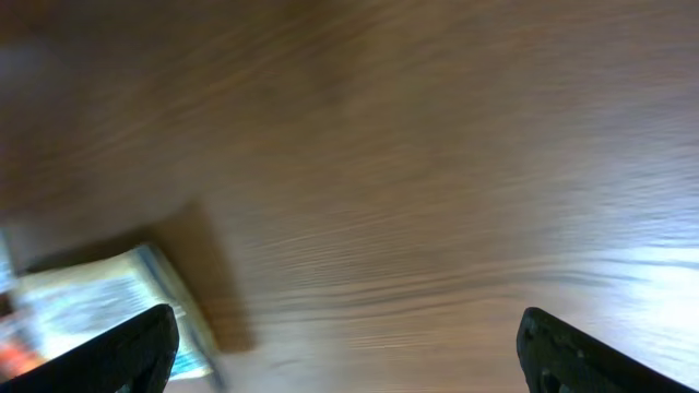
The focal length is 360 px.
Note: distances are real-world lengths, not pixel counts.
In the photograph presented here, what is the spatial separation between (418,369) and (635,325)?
132 mm

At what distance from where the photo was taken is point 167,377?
91 millimetres

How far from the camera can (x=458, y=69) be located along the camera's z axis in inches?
6.90

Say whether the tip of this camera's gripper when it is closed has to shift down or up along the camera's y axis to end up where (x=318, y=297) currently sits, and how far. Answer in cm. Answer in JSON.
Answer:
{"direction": "down", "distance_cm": 3.9}

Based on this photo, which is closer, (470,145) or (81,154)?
(470,145)

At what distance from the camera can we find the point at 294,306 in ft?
0.867

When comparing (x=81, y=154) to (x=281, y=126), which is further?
(x=81, y=154)

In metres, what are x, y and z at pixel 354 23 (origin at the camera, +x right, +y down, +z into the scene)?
(0.004, -0.089, 0.182)

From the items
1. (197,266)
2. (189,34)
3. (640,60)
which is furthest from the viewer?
(197,266)

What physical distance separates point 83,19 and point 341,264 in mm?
236

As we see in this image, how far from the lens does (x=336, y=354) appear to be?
10.56 inches

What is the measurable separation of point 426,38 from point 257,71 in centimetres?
9.8

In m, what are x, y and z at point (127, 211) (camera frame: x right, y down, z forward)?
(-0.176, 0.013, 0.283)

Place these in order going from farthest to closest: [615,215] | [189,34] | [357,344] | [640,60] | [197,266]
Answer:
[197,266] > [357,344] > [189,34] > [615,215] > [640,60]

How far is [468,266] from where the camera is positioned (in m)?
0.211

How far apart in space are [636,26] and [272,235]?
22.3 centimetres

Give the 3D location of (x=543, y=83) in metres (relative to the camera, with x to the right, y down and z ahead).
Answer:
(0.093, -0.053, 0.166)

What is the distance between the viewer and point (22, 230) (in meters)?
0.337

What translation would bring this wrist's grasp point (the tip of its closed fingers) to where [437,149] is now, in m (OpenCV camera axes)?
(0.050, -0.060, 0.097)

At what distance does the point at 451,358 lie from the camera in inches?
9.37

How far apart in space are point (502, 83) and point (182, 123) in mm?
197

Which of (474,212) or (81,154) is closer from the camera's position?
(474,212)

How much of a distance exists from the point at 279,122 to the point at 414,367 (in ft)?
0.629

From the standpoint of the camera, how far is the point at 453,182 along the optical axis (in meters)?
0.196

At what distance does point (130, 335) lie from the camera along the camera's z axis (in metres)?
0.075

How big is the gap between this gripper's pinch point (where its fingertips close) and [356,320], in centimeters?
16.5

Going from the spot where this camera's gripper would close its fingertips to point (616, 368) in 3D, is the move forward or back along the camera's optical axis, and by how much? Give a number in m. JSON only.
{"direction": "back", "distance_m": 0.032}
